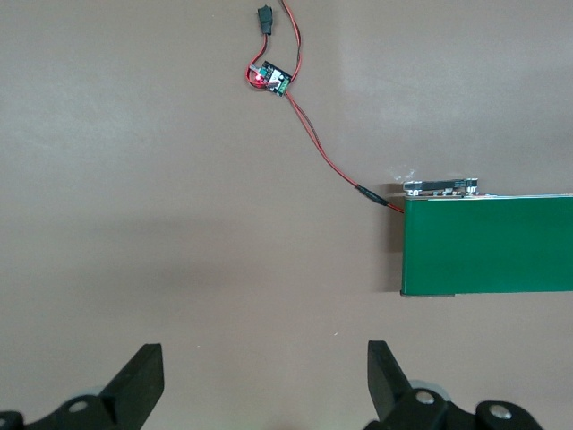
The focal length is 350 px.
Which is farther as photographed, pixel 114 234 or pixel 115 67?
pixel 114 234

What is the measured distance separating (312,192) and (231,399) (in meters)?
0.420

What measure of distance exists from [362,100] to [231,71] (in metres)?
0.212

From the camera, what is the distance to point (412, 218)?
1.691ft

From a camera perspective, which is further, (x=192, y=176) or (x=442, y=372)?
(x=442, y=372)

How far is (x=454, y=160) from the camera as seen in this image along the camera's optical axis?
56.6 cm

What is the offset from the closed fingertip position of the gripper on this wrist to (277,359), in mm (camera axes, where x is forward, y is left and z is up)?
(471, 12, -196)

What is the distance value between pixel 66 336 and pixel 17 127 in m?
0.372

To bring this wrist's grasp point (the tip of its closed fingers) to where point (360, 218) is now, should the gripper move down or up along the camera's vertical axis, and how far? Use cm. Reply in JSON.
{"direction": "up", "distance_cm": 6.4}

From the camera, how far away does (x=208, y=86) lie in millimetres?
548

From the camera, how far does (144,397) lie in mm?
131

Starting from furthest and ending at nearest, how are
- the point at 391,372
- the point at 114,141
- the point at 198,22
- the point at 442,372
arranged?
the point at 442,372, the point at 114,141, the point at 198,22, the point at 391,372

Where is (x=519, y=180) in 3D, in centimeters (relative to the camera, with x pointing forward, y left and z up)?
(57.1, -38.3, 6.4)

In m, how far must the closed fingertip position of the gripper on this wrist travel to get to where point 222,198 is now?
0.440

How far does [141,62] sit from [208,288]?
38.6 cm

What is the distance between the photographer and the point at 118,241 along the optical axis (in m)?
0.596

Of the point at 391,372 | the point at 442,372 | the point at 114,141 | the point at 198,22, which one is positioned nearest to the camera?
the point at 391,372

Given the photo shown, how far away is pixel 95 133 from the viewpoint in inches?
22.14

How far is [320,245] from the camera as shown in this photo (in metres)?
0.595

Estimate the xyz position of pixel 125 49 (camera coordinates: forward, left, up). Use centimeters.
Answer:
(53.8, 25.6, 26.5)

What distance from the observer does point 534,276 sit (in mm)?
524

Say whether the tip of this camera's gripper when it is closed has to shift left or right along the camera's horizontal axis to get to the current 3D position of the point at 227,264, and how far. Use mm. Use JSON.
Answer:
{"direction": "left", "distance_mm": 96}

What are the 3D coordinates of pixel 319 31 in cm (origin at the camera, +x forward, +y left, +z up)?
(53.1, -4.6, 28.8)

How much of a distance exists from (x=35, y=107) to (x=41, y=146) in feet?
0.200

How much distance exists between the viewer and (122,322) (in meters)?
0.624

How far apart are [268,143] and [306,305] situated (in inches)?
11.35

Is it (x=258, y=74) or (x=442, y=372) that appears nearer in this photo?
(x=258, y=74)
